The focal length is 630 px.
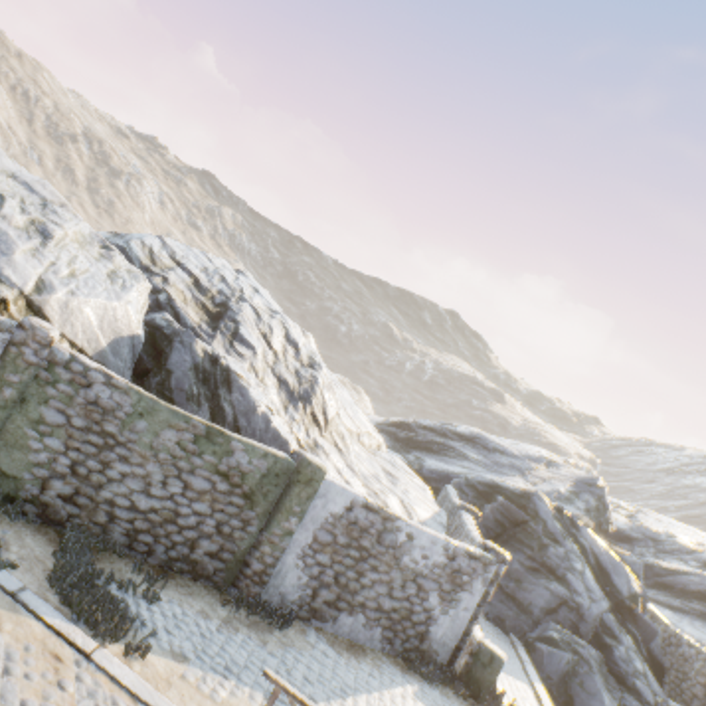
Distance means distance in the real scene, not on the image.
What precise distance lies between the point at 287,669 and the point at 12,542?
17.9 feet

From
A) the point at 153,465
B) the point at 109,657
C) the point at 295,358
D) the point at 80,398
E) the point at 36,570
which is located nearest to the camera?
the point at 109,657

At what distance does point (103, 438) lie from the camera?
1177 cm

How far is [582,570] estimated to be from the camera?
25759 mm

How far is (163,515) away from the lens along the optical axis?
41.6ft

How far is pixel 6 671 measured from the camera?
25.9 ft

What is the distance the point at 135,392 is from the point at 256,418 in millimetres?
4367

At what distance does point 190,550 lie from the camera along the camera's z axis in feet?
43.2

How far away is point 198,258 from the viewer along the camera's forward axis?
24.9 meters

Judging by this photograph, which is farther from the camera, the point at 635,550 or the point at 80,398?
the point at 635,550

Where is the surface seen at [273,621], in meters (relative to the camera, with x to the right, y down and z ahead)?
(-1.77, 5.45, 13.85)

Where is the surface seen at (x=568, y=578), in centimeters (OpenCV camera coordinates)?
(730, 770, 2506)

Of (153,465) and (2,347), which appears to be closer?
(2,347)

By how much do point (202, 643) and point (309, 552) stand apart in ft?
11.6

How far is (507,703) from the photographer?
1788cm

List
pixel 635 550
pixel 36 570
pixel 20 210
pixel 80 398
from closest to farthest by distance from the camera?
pixel 36 570 < pixel 80 398 < pixel 20 210 < pixel 635 550

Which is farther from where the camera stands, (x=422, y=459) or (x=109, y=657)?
(x=422, y=459)

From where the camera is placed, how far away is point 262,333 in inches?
905

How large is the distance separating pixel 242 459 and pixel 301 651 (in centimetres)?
386

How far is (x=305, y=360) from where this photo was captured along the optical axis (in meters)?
24.8

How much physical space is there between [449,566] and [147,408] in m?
8.43

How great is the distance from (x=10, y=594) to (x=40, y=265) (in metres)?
6.63

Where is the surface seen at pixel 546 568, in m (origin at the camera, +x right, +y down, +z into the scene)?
(6.65, 7.49, 25.33)
